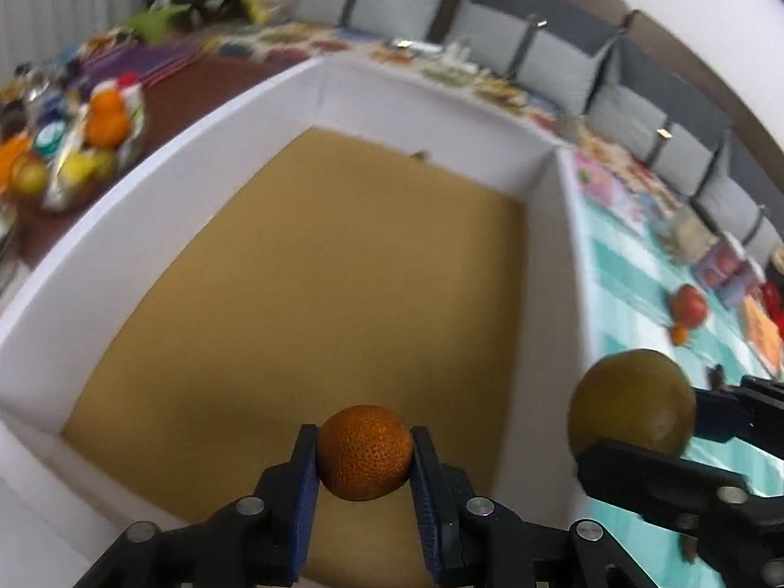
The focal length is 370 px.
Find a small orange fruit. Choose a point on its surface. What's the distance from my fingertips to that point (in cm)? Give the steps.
Where the fingertips would meet: pixel (360, 437), depth ≈ 13.1 cm
Small orange fruit: pixel (365, 451), depth ≈ 10.3 cm
Ahead = object depth - fingertip depth = 10.3 - 13.1 = -2.8 cm
Right of the fingertips ≈ 0.1 cm
Down from the fingertips ≈ -0.3 cm
Straight-line distance = sqrt(ahead^2 + right^2 + down^2) = sqrt((-2.8)^2 + 0.1^2 + (-0.3)^2) = 2.8 cm
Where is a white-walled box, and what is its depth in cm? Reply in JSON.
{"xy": [271, 97], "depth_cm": 28.0}
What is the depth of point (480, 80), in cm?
89.8
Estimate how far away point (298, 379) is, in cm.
24.3
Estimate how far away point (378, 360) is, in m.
0.26
